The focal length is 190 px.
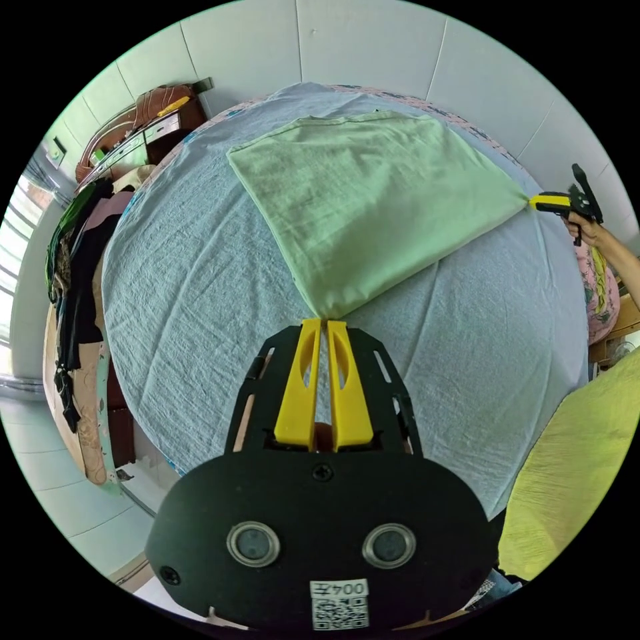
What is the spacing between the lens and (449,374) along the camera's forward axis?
15.9 centimetres

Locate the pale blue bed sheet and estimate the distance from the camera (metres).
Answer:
(201,320), 0.172 metres

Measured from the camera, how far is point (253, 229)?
0.623 ft

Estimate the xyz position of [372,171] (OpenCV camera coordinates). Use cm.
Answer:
(6.8, -20.5, 19.5)

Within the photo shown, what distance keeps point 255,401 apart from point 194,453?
0.170 meters

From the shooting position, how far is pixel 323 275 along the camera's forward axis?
156mm

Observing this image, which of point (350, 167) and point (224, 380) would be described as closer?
point (224, 380)

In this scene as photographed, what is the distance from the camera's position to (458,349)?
0.163 meters

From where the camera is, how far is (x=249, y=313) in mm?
173

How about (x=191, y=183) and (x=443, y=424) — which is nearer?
(x=443, y=424)

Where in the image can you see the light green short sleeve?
(373,193)

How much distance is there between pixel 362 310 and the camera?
170 mm

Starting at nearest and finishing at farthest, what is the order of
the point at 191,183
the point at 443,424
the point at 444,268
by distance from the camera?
1. the point at 443,424
2. the point at 444,268
3. the point at 191,183

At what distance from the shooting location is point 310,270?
0.155 metres

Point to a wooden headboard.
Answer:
(153, 113)

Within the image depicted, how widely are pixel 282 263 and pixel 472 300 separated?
0.704 ft

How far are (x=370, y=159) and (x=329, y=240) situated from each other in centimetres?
17.7

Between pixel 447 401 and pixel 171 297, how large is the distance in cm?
32.2

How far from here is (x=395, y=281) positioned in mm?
165

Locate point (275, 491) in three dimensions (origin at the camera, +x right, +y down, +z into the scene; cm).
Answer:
(-1.3, 4.7, 4.0)
